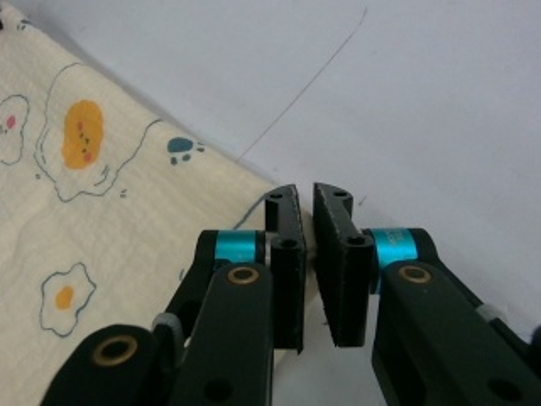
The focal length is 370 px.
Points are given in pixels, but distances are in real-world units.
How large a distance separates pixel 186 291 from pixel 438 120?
107mm

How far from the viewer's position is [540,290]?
0.328 feet

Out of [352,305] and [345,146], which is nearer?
[352,305]

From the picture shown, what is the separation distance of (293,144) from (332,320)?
0.271 feet

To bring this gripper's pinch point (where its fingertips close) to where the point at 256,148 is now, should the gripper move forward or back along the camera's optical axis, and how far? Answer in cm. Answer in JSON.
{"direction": "forward", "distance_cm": 4.1}

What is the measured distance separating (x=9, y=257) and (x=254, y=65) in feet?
0.49

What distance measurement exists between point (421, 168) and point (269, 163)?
5.7 centimetres

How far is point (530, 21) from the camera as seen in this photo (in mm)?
138

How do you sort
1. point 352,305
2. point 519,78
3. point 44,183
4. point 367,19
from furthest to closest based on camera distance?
point 44,183
point 367,19
point 519,78
point 352,305

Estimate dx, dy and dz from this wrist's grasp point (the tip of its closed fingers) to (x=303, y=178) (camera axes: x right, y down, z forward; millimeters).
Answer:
(5, -16, 27)

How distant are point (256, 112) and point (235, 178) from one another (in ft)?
0.15

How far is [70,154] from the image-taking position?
7.61 inches

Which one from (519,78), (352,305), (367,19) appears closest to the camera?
(352,305)

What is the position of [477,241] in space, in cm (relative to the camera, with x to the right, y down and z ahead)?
(6.2, 1.1, 11.0)

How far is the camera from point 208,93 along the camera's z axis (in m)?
0.18

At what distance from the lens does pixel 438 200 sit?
0.12m

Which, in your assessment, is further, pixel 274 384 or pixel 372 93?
pixel 372 93

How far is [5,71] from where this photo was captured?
237mm

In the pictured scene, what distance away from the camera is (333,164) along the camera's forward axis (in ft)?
0.45

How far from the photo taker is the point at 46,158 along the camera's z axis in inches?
7.84

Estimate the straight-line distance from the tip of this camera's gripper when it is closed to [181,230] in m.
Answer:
0.05

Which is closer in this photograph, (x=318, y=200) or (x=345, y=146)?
(x=318, y=200)

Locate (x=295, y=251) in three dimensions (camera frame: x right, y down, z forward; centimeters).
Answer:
(0.5, 1.0, 7.6)

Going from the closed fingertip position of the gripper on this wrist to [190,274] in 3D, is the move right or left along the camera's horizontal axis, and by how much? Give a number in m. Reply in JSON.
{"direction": "left", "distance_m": 0.025}

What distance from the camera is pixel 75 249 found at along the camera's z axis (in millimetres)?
162

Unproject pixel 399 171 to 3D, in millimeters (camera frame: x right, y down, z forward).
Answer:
(45, -11, 128)

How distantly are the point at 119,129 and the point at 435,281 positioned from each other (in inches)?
6.37
